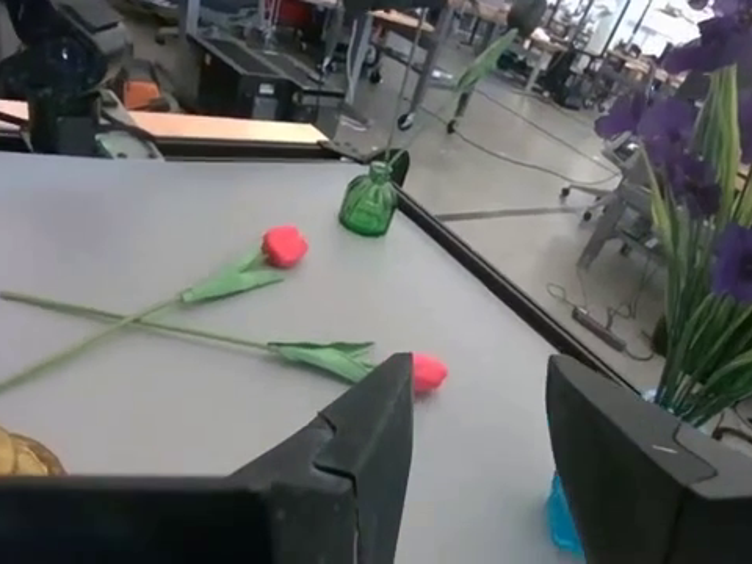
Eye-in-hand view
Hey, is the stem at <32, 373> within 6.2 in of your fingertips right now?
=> no
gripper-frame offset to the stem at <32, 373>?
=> 10.6 in left, 4.3 in down and 7.2 in forward
